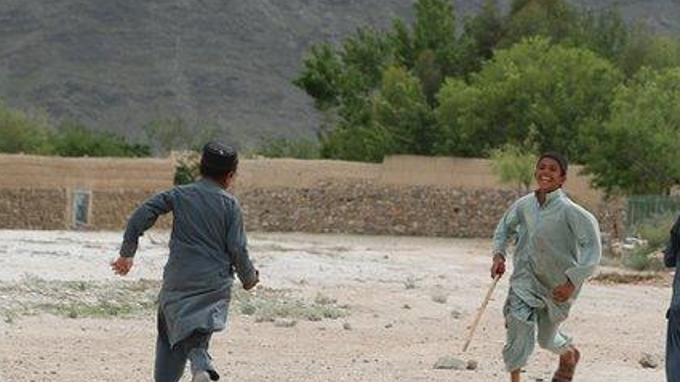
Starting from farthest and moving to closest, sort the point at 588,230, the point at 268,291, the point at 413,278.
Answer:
the point at 413,278
the point at 268,291
the point at 588,230

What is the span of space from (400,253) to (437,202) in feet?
43.9

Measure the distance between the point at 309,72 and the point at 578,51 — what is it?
22570 millimetres

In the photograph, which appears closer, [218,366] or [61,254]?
[218,366]

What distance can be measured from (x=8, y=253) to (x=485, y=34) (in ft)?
147

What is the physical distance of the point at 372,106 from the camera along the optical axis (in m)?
71.6

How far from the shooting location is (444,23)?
2869 inches

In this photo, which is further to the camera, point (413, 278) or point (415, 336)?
point (413, 278)

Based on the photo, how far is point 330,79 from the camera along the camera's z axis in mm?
76725

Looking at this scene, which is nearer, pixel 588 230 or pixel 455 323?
pixel 588 230

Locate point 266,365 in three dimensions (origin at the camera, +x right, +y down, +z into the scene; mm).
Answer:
(-616, 1471, 15581)

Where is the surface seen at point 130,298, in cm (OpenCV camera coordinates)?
(-252, 130, 2251)

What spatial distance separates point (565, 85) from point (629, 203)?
42.5ft

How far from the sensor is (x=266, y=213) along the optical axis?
177ft

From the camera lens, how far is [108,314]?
20.2m

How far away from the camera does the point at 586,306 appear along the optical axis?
25351mm

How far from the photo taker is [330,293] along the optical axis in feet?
85.1

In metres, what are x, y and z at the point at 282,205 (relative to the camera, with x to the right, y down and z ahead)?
(-1.68, 0.42, 54.10)

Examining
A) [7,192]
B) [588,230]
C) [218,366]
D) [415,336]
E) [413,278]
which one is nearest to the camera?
[588,230]

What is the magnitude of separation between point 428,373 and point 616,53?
58664mm

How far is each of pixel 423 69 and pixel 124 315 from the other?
51313 millimetres

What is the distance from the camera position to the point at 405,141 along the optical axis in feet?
204

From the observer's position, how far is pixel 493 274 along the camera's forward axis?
1207 centimetres
